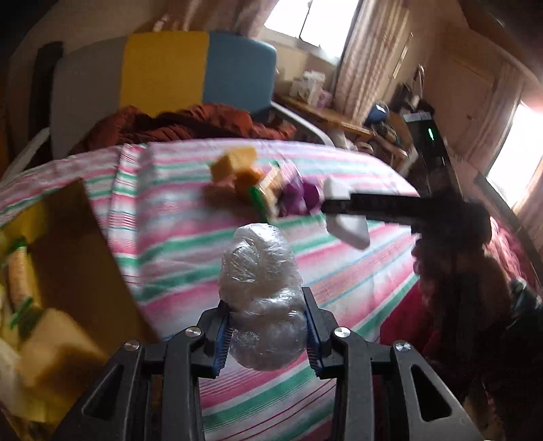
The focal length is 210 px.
camera-to-pixel (x=260, y=235) distance (inches):
4.2
pixel (x=243, y=192) camera distance (inches):
11.9
straight-line distance pixel (x=169, y=346) to pixel (x=376, y=349) (inches):
3.2
pixel (x=225, y=110) camera depth (inches):
21.1
nearer the camera, pixel (x=376, y=349) or pixel (x=324, y=115):
pixel (x=376, y=349)
pixel (x=259, y=121) observed depth (inches):
38.5
pixel (x=169, y=346) depth (inches):
2.5
